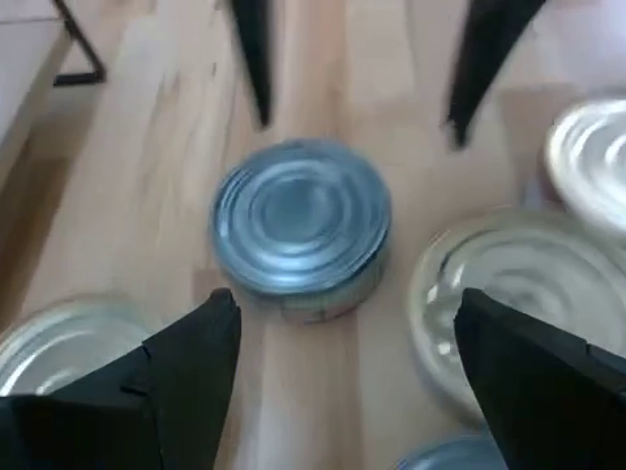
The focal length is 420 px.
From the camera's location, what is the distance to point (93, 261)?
22.7cm

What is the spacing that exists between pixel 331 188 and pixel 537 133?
13.1cm

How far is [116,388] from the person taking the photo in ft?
0.20

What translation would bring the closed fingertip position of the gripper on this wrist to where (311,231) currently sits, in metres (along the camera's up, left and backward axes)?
(0.022, 0.010, -0.077)

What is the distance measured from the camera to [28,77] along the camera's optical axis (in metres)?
0.24

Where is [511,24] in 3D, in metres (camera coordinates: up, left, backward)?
(0.072, -0.068, -0.144)

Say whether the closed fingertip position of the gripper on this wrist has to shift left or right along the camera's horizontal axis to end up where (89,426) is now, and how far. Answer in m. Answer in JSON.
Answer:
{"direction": "left", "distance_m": 0.033}

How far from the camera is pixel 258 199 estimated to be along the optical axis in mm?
198

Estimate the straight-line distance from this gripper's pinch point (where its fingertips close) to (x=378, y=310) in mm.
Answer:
92

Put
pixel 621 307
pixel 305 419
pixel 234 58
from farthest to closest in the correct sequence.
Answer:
pixel 234 58 > pixel 305 419 > pixel 621 307

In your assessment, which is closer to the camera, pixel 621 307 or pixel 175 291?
pixel 621 307

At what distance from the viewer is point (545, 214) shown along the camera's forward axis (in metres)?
0.17

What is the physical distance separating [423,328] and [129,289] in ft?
0.49

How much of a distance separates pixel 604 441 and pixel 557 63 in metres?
0.27

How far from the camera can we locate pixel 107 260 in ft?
0.74

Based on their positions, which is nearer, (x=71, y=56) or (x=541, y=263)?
(x=541, y=263)

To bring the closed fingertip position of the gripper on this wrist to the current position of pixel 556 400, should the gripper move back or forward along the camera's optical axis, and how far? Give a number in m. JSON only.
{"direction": "back", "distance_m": 0.041}

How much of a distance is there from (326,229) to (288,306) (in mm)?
37

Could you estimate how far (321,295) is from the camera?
0.18 metres

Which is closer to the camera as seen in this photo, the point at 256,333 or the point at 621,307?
the point at 621,307

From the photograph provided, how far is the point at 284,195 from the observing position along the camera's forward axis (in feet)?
0.65

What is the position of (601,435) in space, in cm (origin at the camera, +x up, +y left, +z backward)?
(-2.8, -4.1, -5.9)

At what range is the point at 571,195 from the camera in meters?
0.17

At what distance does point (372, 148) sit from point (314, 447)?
0.16 m

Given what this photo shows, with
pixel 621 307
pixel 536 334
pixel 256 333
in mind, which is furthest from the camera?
pixel 256 333

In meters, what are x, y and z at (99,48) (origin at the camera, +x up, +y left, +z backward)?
(0.144, 0.166, -0.325)
